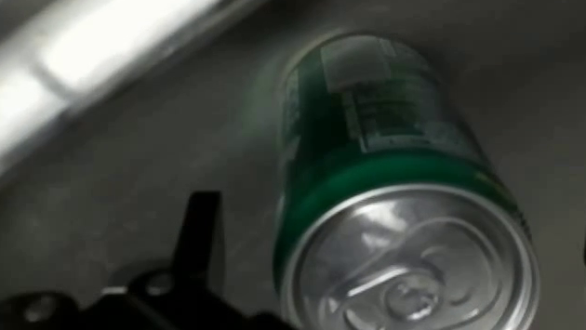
### Quick one: depth of the point at (x=245, y=179)? No need to be exact.
0.24 m from the camera.

### what is distance of the silvery lid near (x=413, y=274) to the camera
No need to be exact.
The silvery lid near (x=413, y=274) sits about 0.14 m away.

### Need to know the nearer one: the point at (x=534, y=1) or the point at (x=508, y=302).
The point at (x=508, y=302) is the nearer one.

### Measure how much further back the point at (x=9, y=202) is relative to the point at (x=408, y=300). No need to be exact.
0.09 m behind.

